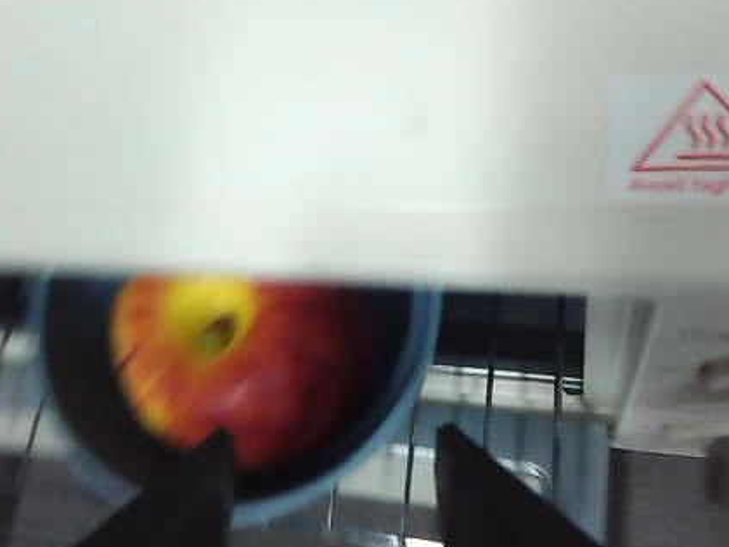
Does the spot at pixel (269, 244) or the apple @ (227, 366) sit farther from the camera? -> apple @ (227, 366)
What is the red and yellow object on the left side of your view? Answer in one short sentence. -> It is an apple.
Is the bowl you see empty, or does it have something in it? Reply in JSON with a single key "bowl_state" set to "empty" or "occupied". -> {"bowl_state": "occupied"}
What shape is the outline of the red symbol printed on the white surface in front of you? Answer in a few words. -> A triangle.
